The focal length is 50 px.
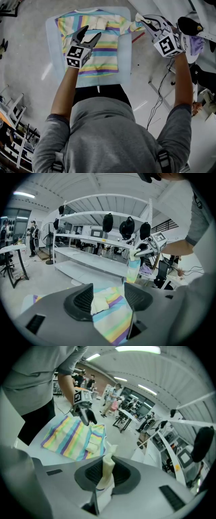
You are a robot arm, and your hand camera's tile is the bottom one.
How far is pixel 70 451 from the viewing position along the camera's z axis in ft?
0.96

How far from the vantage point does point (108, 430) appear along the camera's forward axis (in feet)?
5.97

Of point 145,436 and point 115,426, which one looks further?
point 145,436

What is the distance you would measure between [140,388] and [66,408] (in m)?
5.38

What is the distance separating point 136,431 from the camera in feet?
10.45

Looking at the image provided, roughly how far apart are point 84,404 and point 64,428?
32.4 cm

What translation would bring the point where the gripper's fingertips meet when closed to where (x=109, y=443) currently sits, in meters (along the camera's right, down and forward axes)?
(0.016, 0.281, 1.313)

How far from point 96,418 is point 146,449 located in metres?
1.96

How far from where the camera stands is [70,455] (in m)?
0.27

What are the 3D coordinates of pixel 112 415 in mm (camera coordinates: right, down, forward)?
(229, -986, 3087)

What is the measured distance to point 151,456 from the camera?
0.75 meters

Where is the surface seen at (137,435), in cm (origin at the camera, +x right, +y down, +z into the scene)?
(171.5, 20.2, 282.6)

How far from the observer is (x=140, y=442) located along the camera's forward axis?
237.8 centimetres

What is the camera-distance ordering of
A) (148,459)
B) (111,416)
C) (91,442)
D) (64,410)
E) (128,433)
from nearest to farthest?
1. (91,442)
2. (148,459)
3. (64,410)
4. (128,433)
5. (111,416)

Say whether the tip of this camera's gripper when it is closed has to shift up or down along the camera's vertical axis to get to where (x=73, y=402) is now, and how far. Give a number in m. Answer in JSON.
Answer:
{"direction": "up", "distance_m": 0.226}

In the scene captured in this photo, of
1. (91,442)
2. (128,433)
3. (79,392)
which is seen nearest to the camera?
(79,392)

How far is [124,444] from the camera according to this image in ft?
5.50

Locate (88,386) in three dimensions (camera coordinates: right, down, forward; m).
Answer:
(-1.595, -3.596, 3.155)

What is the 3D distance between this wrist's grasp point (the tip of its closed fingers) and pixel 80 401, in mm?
262

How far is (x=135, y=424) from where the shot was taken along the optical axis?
4.02 metres

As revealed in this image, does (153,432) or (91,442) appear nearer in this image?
(91,442)

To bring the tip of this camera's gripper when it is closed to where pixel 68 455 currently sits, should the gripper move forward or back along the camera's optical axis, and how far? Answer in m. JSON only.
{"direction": "forward", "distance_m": 0.157}

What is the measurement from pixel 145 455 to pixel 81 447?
3.276 ft

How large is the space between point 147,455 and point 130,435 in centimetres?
173.5

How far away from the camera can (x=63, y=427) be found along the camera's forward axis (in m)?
0.38

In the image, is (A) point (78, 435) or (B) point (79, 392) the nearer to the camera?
(B) point (79, 392)

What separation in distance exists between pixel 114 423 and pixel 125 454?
126.6 centimetres
